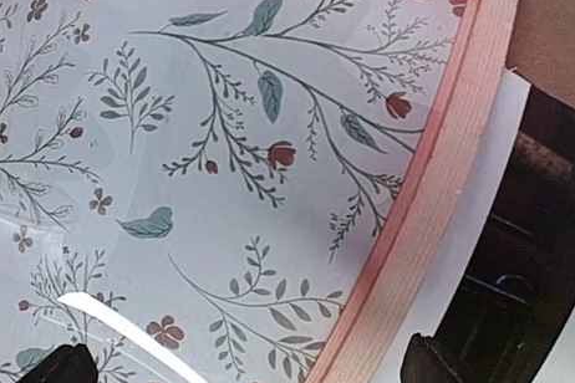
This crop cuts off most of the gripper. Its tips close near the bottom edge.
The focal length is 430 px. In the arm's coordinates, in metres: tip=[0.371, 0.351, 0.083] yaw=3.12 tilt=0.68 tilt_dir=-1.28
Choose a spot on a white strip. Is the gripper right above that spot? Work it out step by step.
White strip: at (81, 302)
Where the gripper would land: (289, 315)
Error right in the image ≈ -0.100 m
Error up in the image ≈ 0.001 m
Image right, in the arm's axes = (cos(yaw), sin(yaw)) = (cos(3.12), sin(3.12)) = (-1.000, 0.022)
Image up, in the arm's axes = (-sin(yaw), cos(yaw)) = (-0.022, -1.000)
Move = error right × image right + error up × image up = -0.100 × (-1.000, 0.022) + 0.001 × (-0.022, -1.000) = (0.100, -0.003) m
New position = tip + move = (0.371, 0.351) + (0.100, -0.003) = (0.471, 0.348) m
Length of the move = √(0.100² + (-0.003)²) = 0.100 m
Lined up (within 0.02 m)? 0.100 ≥ 0.02, so no
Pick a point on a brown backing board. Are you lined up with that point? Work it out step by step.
Brown backing board: at (574, 36)
Where the gripper would land: (289, 315)
Error right in the image ≈ 0.139 m
Error up in the image ≈ 0.109 m
Image right, in the arm's axes = (cos(yaw), sin(yaw)) = (cos(3.12), sin(3.12)) = (-1.000, 0.022)
Image up, in the arm's axes = (-sin(yaw), cos(yaw)) = (-0.022, -1.000)
Move = error right × image right + error up × image up = 0.139 × (-1.000, 0.022) + 0.109 × (-0.022, -1.000) = (-0.141, -0.106) m
New position = tip + move = (0.371, 0.351) + (-0.141, -0.106) = (0.230, 0.245) m
Length of the move = √((-0.141)² + (-0.106)²) = 0.176 m
Lined up (within 0.02 m)? 0.176 ≥ 0.02, so no
